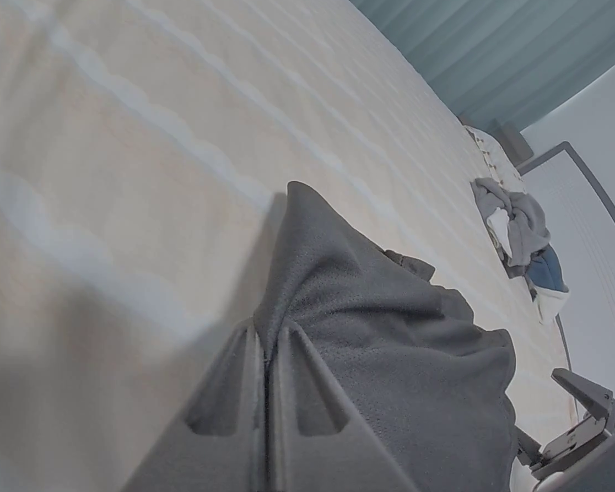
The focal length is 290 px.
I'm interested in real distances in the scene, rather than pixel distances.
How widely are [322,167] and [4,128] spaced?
0.617ft

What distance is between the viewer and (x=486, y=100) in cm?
147.0

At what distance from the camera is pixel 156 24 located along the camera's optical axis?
13.3 cm

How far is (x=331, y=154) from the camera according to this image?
222 mm

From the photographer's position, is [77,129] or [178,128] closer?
[77,129]

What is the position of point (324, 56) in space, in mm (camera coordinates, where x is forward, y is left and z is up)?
(314, -28, 237)

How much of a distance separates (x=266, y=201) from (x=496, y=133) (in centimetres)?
200.8

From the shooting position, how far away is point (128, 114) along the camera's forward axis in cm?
10.6

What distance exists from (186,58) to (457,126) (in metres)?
1.218

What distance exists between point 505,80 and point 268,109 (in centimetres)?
185.2

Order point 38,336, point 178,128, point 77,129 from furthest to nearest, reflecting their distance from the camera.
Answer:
point 178,128
point 77,129
point 38,336

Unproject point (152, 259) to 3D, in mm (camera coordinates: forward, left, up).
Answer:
(97, 56, -7)

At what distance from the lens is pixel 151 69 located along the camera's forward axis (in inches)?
4.81

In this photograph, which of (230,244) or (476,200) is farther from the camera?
(476,200)

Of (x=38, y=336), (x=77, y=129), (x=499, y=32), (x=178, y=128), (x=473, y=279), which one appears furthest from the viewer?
(x=499, y=32)

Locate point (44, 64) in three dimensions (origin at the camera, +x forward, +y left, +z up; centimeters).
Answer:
(7.7, 11.7, 7.5)

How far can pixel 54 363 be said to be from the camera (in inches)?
2.51

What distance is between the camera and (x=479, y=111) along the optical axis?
1.539 metres

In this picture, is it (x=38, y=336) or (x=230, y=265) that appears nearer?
(x=38, y=336)

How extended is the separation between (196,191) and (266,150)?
63 millimetres

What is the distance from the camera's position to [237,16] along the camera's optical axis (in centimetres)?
20.7

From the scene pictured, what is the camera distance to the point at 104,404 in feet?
0.232

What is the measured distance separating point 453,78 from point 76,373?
1855 millimetres
